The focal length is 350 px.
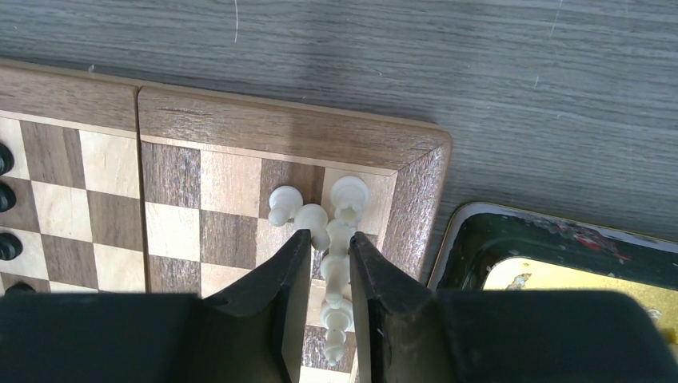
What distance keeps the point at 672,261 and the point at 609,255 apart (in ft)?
0.135

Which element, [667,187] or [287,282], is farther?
[667,187]

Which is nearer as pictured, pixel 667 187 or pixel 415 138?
pixel 415 138

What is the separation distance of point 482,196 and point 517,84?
0.058 m

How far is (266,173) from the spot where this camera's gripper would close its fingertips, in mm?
43

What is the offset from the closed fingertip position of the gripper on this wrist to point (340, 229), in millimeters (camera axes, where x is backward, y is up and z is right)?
(-10, 3, 6)

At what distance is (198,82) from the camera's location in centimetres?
17.5

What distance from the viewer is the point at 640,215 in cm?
18.1

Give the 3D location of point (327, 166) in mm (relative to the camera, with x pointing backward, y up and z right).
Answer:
(-159, 14, -3)

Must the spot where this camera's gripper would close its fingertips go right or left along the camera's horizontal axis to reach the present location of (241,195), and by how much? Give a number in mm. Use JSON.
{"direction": "left", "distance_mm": 42}

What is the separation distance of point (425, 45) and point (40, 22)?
0.191m

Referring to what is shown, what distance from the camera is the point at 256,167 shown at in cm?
16.2

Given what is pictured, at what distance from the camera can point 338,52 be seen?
165 millimetres

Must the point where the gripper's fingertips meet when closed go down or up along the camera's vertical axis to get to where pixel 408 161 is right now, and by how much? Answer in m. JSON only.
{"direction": "up", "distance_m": 0.033}

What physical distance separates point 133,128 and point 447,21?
0.502 feet

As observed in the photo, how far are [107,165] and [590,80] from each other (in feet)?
0.769

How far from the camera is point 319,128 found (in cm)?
15.4

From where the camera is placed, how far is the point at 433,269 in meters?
0.195

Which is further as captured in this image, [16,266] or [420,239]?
[16,266]

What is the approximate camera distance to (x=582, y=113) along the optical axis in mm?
166

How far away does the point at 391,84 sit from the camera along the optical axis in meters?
0.169

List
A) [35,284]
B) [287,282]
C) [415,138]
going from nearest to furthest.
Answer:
[287,282] < [415,138] < [35,284]

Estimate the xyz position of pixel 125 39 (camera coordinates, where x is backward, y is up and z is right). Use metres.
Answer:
(-0.171, 0.078, -0.105)

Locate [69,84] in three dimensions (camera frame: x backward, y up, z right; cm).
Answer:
(-15.5, 5.1, -12.0)

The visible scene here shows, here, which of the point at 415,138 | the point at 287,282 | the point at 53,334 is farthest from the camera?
the point at 415,138

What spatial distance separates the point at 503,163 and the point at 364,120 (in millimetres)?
80

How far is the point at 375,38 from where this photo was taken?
0.532ft
